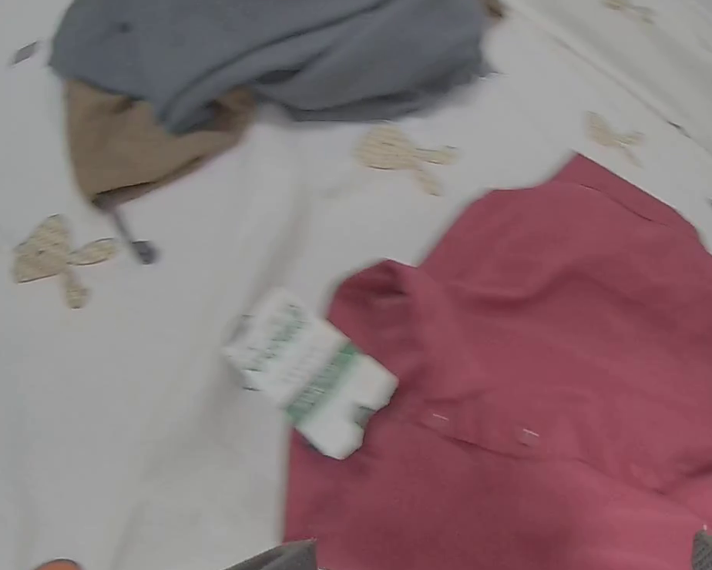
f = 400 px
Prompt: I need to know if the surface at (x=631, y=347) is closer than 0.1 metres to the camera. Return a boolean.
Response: False

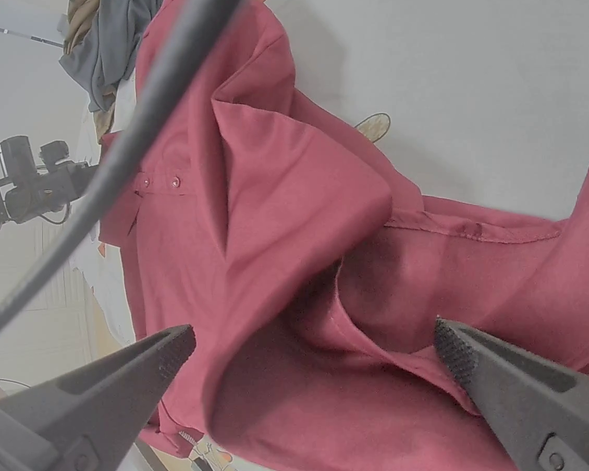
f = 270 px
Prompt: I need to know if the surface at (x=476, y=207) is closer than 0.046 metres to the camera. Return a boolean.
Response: False

